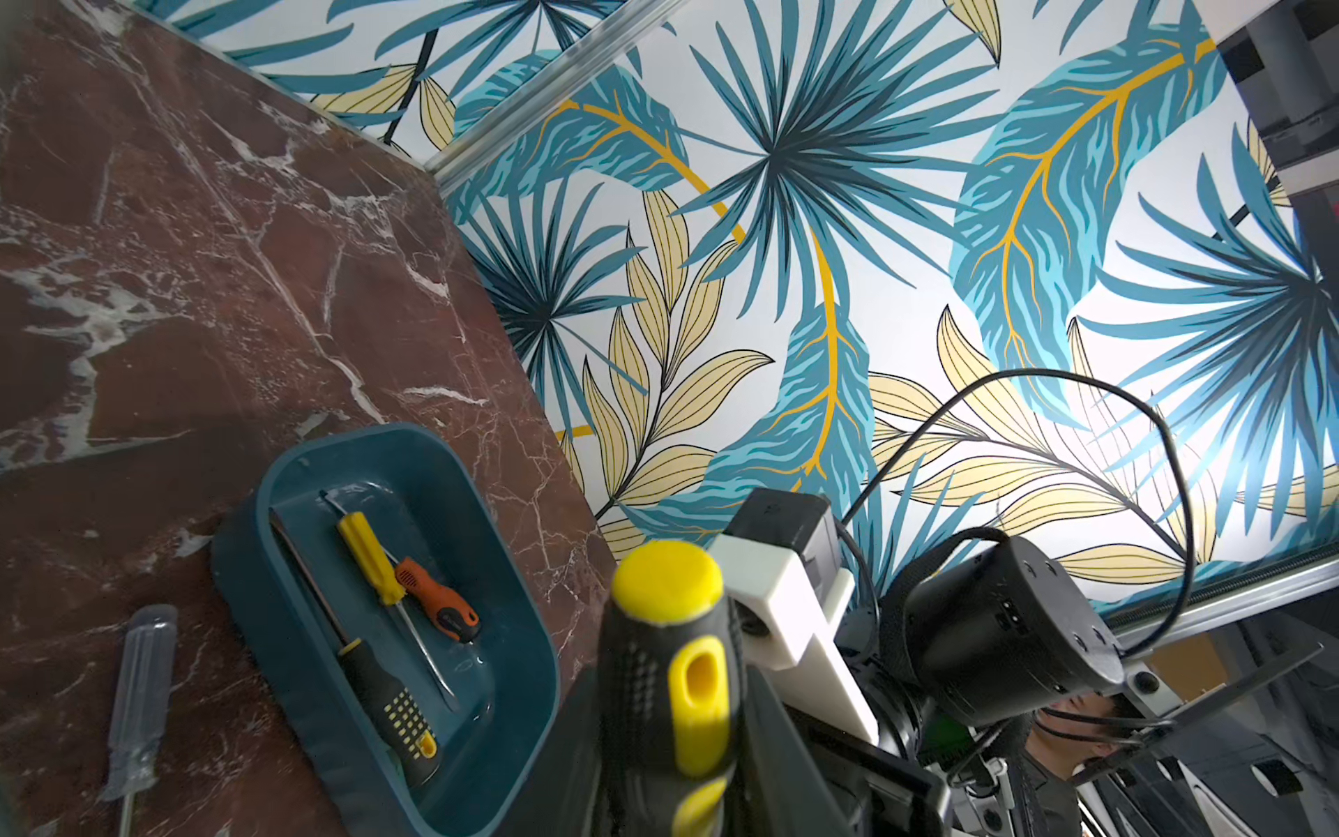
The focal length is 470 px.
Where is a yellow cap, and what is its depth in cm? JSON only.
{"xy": [662, 562], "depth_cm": 6.8}
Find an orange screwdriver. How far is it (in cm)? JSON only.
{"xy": [448, 612], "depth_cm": 37.0}
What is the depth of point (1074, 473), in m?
0.63
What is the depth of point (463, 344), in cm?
59.3
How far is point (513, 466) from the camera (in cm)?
57.7
